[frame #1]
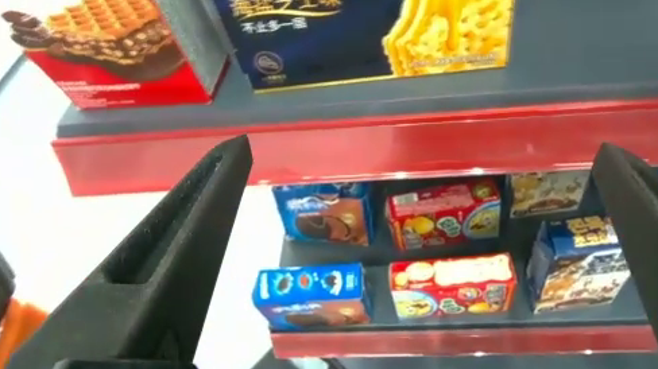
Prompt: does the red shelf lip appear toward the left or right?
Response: right

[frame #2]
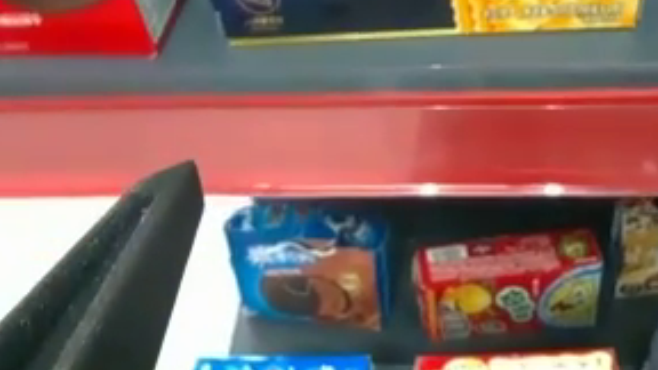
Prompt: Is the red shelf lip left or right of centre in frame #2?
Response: right

